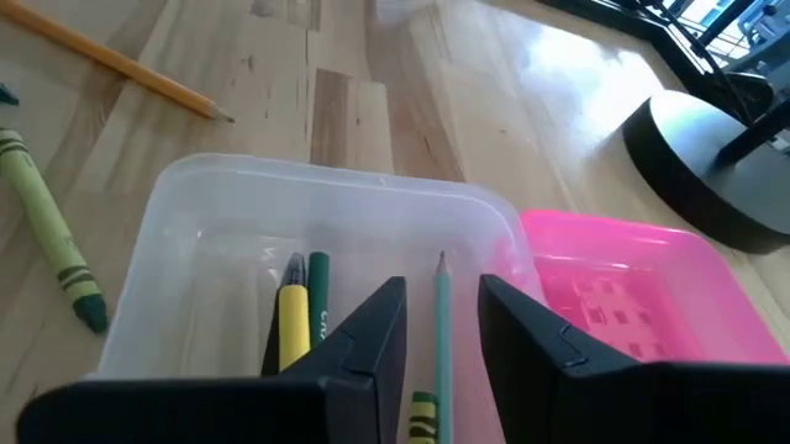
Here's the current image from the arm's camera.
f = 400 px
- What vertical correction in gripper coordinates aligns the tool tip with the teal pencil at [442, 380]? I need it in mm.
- down: 47 millimeters
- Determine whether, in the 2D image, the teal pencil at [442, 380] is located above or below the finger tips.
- below
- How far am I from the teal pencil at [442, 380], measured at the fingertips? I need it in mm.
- 50 millimeters
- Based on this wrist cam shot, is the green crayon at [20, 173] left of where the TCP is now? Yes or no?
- yes
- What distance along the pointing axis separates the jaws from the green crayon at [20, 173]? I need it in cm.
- 4.0 centimeters
